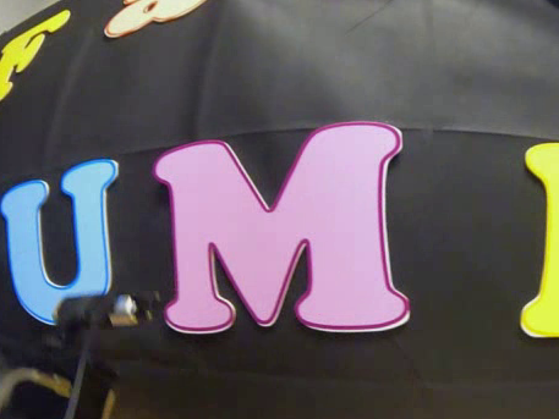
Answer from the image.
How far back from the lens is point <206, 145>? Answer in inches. 22.9 inches
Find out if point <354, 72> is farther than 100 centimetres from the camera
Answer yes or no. no
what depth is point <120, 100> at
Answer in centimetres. 65.5 centimetres
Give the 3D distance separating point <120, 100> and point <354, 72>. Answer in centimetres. 40.7 centimetres
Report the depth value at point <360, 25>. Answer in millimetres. 572 millimetres
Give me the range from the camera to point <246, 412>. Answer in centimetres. 54.2 centimetres
